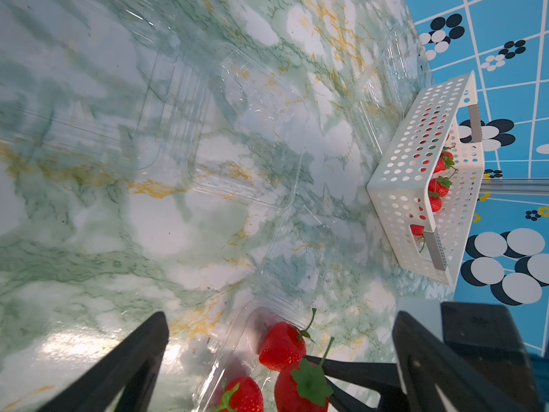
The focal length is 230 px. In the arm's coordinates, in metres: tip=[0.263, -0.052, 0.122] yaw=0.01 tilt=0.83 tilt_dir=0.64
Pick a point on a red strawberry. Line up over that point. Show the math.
Red strawberry: pixel (302, 389)
Where the gripper would land: (180, 261)
Offset right in the picture ≈ 0.054 m
Offset up in the picture ≈ -0.077 m
Picture right, in the arm's axes = (cos(yaw), sin(yaw)) = (cos(0.01), sin(0.01)) = (1.000, 0.010)
Picture up, in the arm's axes = (-sin(yaw), cos(yaw)) = (-0.010, 1.000)
Move = offset right × picture right + offset up × picture up = 0.054 × (1.000, 0.010) + (-0.077) × (-0.010, 1.000) = (0.055, -0.076) m
Target = tip + move = (0.263, -0.052) + (0.055, -0.076) = (0.318, -0.128) m
Length of the move = √(0.055² + (-0.076)²) = 0.094 m
Lined up to begin with (within 0.02 m)? 0.094 ≥ 0.02, so no
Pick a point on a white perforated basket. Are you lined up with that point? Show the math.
White perforated basket: pixel (428, 130)
Where the gripper would land: (180, 261)
Offset right in the picture ≈ 0.341 m
Offset up in the picture ≈ 0.135 m
Picture right, in the arm's axes = (cos(yaw), sin(yaw)) = (cos(0.01), sin(0.01)) = (1.000, 0.010)
Picture up, in the arm's axes = (-sin(yaw), cos(yaw)) = (-0.010, 1.000)
Move = offset right × picture right + offset up × picture up = 0.341 × (1.000, 0.010) + 0.135 × (-0.010, 1.000) = (0.340, 0.138) m
Target = tip + move = (0.263, -0.052) + (0.340, 0.138) = (0.603, 0.086) m
Length of the move = √(0.340² + 0.138²) = 0.367 m
Lined up (within 0.02 m)? 0.367 ≥ 0.02, so no
